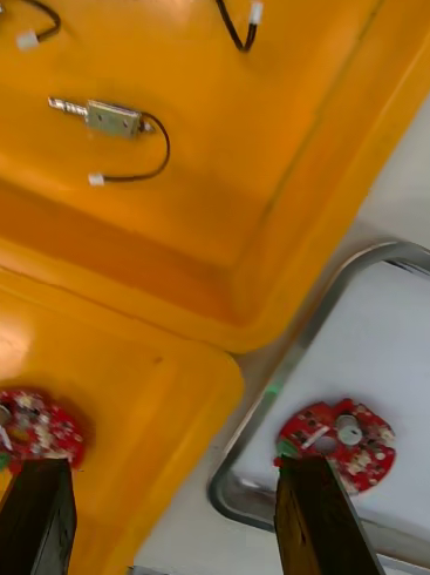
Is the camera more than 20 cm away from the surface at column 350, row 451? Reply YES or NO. YES
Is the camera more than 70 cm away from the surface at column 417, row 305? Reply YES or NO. NO
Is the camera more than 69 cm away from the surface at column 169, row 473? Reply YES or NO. NO
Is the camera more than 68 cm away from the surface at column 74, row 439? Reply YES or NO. NO
